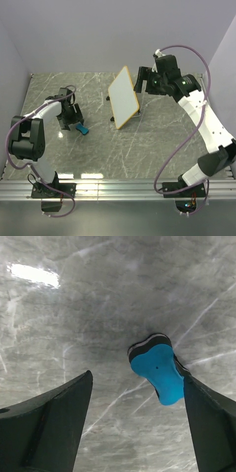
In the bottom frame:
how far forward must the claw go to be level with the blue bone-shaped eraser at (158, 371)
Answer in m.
0.010 m

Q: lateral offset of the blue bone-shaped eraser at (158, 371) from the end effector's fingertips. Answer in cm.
right by 1.7 cm

